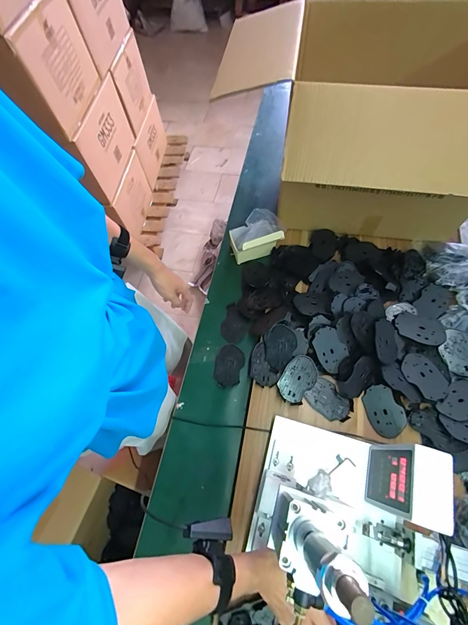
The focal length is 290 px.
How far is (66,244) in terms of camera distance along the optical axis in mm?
335

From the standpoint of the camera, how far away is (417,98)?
541mm

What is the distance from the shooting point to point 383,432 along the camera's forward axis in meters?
0.642

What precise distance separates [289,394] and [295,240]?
47.4cm

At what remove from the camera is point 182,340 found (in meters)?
0.938

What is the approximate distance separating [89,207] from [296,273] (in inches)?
22.35

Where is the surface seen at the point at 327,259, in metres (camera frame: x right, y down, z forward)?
(0.272, -0.153, 0.830)

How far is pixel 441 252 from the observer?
32.27 inches

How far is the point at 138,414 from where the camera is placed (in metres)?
0.494

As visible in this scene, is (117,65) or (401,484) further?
(117,65)

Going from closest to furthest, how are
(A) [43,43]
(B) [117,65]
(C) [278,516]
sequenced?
(C) [278,516], (A) [43,43], (B) [117,65]

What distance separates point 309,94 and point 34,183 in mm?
516

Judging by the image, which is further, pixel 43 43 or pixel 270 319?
pixel 43 43

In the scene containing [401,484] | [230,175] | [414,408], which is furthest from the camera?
[230,175]

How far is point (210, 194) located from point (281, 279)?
1481 millimetres

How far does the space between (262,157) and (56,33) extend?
0.846 meters

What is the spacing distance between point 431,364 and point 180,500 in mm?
652

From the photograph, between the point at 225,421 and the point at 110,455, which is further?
the point at 225,421

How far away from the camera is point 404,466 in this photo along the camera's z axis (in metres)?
0.474

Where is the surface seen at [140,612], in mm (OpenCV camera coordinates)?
(-97, 312, 297)

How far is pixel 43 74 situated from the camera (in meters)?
0.981

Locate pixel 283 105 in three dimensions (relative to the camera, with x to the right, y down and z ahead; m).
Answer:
(0.214, -0.892, 1.229)

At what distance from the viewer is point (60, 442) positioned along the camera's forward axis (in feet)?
0.944
